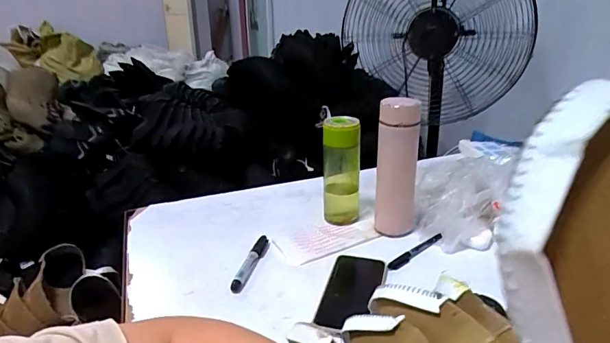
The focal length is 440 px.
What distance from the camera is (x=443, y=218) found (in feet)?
2.333

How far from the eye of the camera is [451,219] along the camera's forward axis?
708 mm

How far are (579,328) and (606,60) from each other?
5.438 feet

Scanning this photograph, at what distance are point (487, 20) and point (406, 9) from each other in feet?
0.871

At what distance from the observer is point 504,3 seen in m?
1.344

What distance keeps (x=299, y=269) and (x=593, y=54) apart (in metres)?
1.355

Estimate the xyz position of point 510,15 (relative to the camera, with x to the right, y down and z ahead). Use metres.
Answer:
(0.649, -0.491, 1.375)

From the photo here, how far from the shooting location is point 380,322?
41.7cm

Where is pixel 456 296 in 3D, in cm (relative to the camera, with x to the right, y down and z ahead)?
(14.4, 11.8, 41.5)

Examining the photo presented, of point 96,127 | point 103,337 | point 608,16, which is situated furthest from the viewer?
point 96,127

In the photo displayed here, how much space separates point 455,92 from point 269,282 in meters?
1.145

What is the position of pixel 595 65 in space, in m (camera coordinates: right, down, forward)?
(0.983, -0.359, 1.478)

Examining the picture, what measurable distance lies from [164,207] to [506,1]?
116.9 centimetres

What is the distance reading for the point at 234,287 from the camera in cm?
62.1

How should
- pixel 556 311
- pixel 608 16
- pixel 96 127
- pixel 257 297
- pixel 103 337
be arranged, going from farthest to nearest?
1. pixel 96 127
2. pixel 608 16
3. pixel 257 297
4. pixel 103 337
5. pixel 556 311

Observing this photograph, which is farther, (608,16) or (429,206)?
(608,16)

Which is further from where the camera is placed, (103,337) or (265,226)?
(265,226)

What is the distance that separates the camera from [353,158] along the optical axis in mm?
798

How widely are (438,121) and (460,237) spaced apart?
0.941 meters

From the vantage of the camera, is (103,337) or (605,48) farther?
(605,48)

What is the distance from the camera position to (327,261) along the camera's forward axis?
2.255ft

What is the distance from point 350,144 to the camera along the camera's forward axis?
2.503 feet

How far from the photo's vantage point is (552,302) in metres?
0.140
